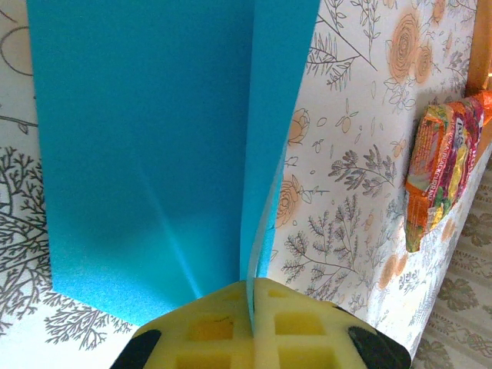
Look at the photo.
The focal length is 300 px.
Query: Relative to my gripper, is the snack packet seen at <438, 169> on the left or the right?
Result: For the snack packet seen at <438, 169>, it's right.
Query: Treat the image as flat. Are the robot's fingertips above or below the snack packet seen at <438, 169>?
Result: The robot's fingertips appear below the snack packet seen at <438, 169> in the image.
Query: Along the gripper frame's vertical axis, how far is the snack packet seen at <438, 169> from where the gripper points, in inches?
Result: Shift 1.0 in down.
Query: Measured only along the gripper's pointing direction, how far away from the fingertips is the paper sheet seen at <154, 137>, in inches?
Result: 0.9 in more.
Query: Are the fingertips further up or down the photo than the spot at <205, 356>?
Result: The fingertips are further up in the photo.
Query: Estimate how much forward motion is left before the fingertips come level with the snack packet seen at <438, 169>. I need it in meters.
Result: The snack packet seen at <438, 169>: 0.161 m.
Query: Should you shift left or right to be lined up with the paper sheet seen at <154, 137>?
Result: Going by the photo, left.
